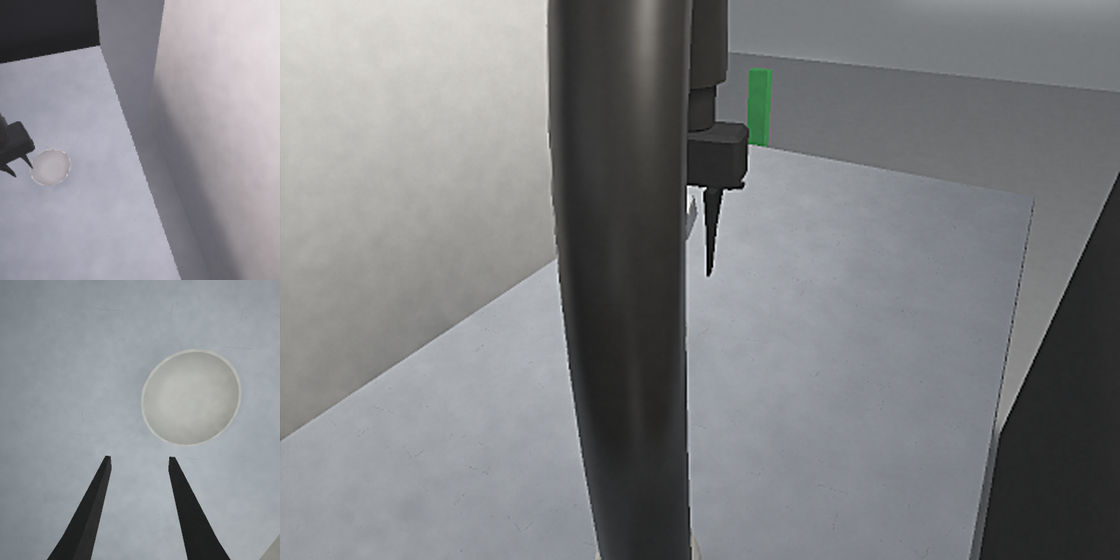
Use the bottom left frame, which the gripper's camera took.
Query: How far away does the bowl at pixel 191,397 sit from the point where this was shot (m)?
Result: The bowl at pixel 191,397 sits about 0.209 meters away.
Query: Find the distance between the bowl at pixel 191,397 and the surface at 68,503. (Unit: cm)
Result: approx 26.5 centimeters
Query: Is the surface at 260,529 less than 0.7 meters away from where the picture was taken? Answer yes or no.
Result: Yes.
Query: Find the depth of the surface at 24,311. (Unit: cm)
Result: Around 17.9 centimeters.
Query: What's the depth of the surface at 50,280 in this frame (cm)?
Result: Somewhere near 16.9 centimeters.
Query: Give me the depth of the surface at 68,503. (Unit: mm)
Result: Estimated at 274 millimeters.
